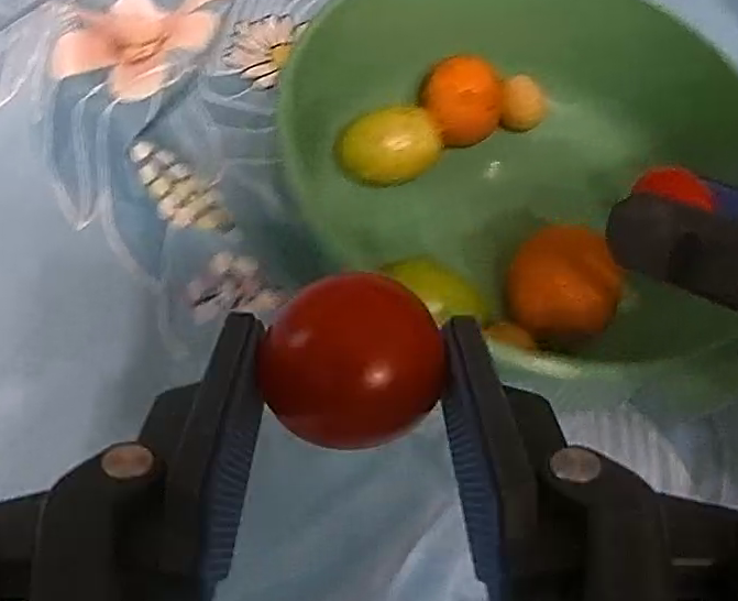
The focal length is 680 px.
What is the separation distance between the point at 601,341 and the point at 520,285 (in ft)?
0.153

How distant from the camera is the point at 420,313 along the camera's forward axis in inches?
4.48

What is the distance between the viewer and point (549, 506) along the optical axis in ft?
0.260

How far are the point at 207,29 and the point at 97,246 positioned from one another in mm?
115

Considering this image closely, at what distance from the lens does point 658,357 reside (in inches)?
9.44

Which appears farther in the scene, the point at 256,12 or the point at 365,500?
the point at 256,12

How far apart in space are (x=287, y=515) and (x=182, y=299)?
0.091 meters

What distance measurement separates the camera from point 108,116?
259mm

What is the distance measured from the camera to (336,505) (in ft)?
0.689

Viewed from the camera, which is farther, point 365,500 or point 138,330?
point 138,330

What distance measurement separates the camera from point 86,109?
262 millimetres

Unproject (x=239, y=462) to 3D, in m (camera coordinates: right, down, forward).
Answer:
(-0.018, 0.024, 0.095)

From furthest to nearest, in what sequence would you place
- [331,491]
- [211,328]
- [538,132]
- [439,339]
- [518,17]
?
[538,132] → [518,17] → [211,328] → [331,491] → [439,339]

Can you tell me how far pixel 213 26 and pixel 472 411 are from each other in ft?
0.866

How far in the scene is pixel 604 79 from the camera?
0.304 meters

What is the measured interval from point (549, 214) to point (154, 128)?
0.586 ft

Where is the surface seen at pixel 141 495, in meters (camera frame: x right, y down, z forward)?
(-0.027, 0.025, 0.077)

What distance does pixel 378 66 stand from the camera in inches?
11.13

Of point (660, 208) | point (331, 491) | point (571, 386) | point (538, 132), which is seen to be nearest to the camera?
point (660, 208)

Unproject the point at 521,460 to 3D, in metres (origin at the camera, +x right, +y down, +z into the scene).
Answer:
(0.019, 0.021, 0.084)

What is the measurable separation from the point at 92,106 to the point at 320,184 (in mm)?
104

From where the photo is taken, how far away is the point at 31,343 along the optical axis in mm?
244

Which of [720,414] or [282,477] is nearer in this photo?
[282,477]
